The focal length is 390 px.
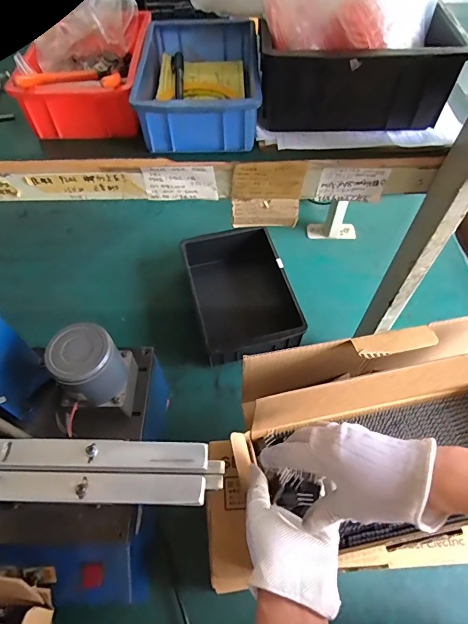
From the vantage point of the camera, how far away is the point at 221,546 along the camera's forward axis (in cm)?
47.5

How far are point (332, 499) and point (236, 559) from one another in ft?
0.615

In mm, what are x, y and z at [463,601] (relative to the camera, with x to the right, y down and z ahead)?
(336, 424, 570)

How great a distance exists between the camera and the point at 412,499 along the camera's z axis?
31.1 cm

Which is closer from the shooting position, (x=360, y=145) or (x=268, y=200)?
(x=360, y=145)

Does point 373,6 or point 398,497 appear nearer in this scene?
point 398,497

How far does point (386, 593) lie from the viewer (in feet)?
1.937

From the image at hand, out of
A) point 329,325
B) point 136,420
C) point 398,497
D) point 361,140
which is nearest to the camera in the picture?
point 398,497

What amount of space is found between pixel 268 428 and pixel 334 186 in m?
0.316

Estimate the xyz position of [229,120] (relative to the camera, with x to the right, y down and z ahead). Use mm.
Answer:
(-4, -199, 404)

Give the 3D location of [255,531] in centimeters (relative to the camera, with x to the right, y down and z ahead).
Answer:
(2.0, 20.9, 37.1)

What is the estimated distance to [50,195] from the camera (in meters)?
0.475

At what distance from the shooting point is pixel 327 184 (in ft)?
1.521

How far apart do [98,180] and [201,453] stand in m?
0.329

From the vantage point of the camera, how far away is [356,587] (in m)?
0.598

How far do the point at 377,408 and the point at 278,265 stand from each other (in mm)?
392

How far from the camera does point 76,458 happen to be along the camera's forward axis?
384mm

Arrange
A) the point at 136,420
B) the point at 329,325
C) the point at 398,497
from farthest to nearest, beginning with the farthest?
the point at 329,325 > the point at 136,420 > the point at 398,497

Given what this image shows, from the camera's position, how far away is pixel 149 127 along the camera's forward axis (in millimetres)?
408

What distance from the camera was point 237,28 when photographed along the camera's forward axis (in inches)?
19.38

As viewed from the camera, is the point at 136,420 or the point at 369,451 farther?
the point at 136,420

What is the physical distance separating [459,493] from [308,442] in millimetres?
125

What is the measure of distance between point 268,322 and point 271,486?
0.499 meters
